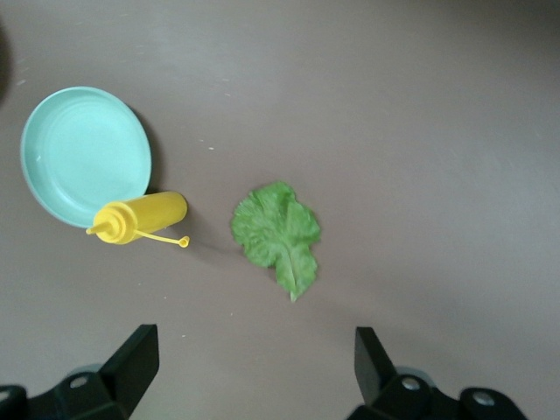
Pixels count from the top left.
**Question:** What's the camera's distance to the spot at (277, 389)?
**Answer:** 52.3 cm.

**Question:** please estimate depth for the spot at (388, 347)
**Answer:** 49.0 cm.

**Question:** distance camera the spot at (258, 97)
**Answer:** 46.0 cm.

